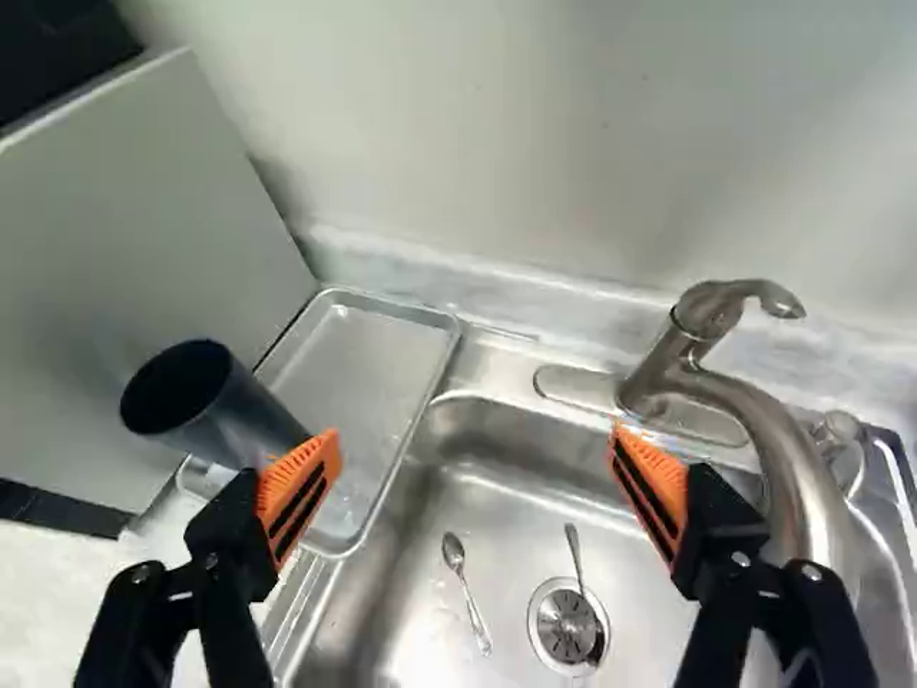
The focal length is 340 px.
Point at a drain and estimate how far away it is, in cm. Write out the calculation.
Position in the image: (568, 622)
Opposite edges: (527, 627), (609, 627)
Span in pixels = 609 - 527 = 82 px
Actual span: about 11.3 cm
Depth = focal length * actual span / span in pixels = 340 * 11.3 / 82 = 46.9 cm
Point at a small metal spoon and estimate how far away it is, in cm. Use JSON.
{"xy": [453, 552], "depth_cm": 52.0}
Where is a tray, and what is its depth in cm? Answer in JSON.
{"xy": [358, 364], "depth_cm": 48.0}
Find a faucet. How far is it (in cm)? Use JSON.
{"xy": [810, 522], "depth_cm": 17.5}
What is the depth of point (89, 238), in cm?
25.4
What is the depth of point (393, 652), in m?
0.452
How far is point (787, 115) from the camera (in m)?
0.253
